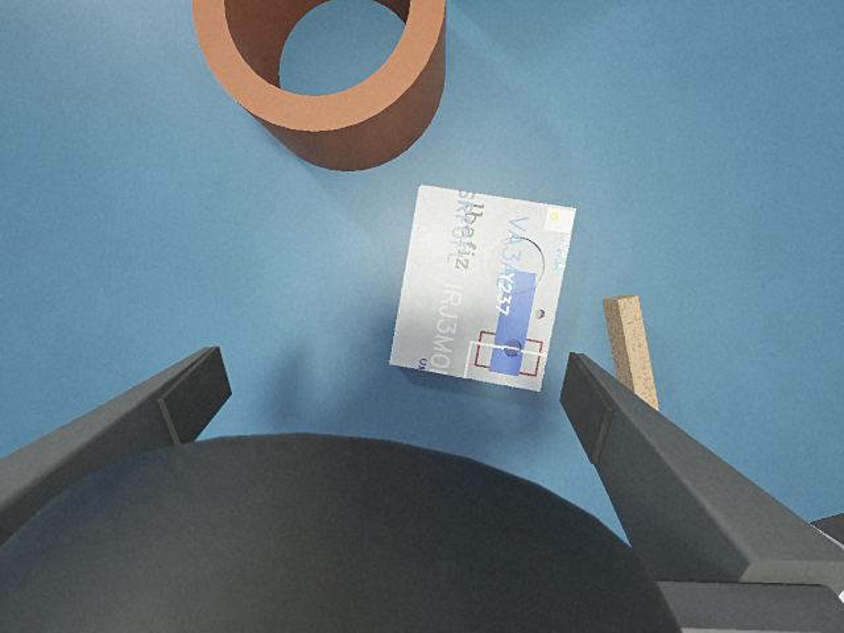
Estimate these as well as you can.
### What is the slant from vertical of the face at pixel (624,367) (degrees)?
about 1 deg

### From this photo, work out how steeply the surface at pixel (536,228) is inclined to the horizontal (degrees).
about 0 deg

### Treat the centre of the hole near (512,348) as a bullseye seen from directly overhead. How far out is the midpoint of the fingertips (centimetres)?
about 5.0 cm

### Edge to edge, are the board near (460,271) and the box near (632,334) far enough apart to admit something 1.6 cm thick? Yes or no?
yes

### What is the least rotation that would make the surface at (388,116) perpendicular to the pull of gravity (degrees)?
about 90 deg

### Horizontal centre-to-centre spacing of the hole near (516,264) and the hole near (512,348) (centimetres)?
about 4.2 cm

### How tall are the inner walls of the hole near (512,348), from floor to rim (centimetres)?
about 0.5 cm

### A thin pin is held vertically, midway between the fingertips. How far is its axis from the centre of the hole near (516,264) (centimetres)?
about 6.4 cm

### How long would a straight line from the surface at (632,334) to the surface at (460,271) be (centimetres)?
about 8.7 cm

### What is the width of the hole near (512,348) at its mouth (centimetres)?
about 0.9 cm

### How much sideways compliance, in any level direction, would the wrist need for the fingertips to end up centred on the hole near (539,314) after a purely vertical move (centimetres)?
about 6.4 cm

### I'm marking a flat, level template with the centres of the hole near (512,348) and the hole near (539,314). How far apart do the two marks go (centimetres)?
about 2.2 cm

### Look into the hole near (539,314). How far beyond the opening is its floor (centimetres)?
about 0.7 cm

